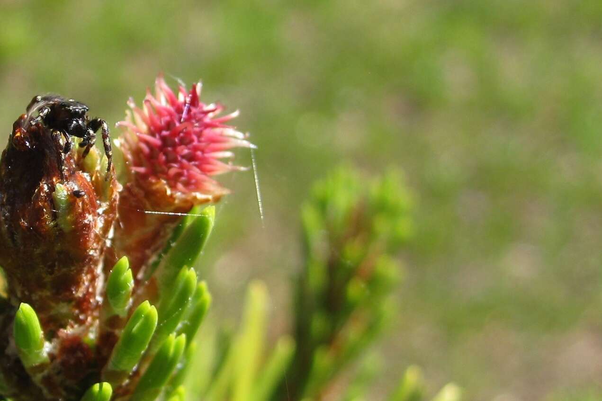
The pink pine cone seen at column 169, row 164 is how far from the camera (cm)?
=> 6.3
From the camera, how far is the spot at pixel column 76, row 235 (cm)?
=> 6.0
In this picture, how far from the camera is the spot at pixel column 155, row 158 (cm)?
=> 6.3
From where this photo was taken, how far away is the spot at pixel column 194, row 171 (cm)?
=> 6.3
